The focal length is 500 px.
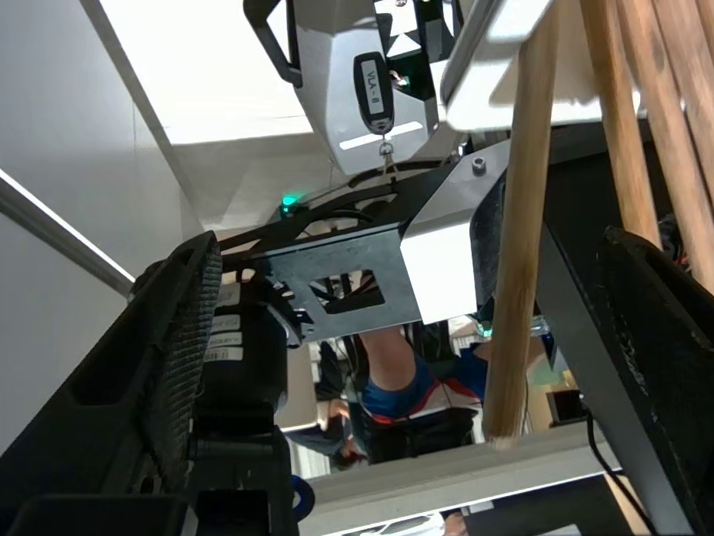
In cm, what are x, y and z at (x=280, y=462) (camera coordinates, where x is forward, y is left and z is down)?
(35.9, 5.6, 14.1)

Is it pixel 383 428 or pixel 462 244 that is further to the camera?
pixel 383 428

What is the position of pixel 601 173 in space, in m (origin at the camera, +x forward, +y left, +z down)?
(0.330, -0.163, -0.063)

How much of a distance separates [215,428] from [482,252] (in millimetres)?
237

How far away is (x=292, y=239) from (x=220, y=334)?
0.300ft

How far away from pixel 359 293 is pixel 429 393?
1.21 m

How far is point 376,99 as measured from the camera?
0.38 meters

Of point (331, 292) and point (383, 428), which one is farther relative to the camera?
point (383, 428)

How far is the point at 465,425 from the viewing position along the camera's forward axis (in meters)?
1.54

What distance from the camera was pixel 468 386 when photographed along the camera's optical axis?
1548mm

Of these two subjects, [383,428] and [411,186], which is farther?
[383,428]

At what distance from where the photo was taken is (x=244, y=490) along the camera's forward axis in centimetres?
34.6

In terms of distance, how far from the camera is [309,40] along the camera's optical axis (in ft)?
1.85

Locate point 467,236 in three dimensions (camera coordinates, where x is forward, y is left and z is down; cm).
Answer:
(35.4, -7.8, -2.2)

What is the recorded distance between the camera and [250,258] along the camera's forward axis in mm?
382

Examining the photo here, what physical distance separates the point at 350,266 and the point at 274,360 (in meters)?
0.09

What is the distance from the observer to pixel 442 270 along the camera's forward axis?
387 millimetres

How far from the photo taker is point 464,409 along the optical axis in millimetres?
1555

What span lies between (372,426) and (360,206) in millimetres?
1315

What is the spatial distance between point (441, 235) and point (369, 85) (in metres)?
0.13

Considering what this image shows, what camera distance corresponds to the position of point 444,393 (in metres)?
1.57
